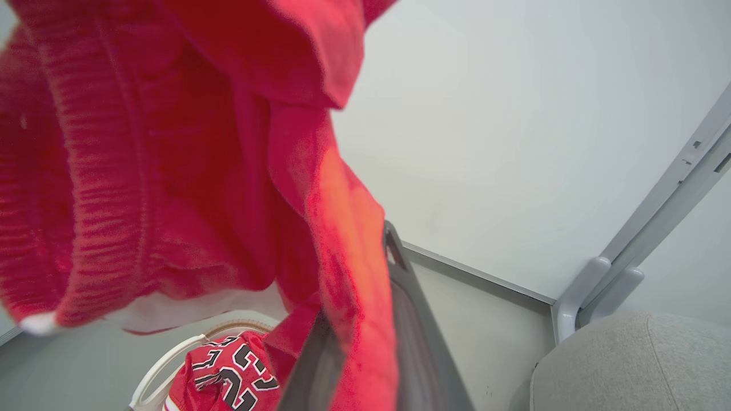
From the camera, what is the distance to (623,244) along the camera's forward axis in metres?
0.55

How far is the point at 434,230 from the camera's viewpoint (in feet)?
2.33

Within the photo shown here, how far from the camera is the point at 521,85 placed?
1.622 ft

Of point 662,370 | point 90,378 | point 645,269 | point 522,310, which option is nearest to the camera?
point 662,370

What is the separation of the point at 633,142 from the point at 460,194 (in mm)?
311

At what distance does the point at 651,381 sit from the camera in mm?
281

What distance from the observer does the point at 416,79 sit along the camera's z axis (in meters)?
0.56

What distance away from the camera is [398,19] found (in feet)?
1.70

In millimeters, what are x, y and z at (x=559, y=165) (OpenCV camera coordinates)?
(374, -73, 530)

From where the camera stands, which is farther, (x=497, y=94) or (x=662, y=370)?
(x=497, y=94)

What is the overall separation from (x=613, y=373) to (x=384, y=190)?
1.707ft

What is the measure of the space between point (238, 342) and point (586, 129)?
0.67 metres

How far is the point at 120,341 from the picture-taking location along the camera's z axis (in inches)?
20.98

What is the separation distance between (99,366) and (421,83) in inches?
32.16

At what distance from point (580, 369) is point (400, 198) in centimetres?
46.0

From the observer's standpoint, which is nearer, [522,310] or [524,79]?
[524,79]

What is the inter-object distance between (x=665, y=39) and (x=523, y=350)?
634mm

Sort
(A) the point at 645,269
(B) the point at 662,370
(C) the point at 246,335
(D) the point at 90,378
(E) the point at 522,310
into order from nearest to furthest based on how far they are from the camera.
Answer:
(B) the point at 662,370 < (C) the point at 246,335 < (D) the point at 90,378 < (A) the point at 645,269 < (E) the point at 522,310

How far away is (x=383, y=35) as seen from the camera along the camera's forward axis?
1.775 feet

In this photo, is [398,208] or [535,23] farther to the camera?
[398,208]

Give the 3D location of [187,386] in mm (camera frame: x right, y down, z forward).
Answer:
(-243, 249, 371)

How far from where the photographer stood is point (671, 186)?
47.5 centimetres

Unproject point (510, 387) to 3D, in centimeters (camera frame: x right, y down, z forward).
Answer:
(29.7, 37.5, 55.9)
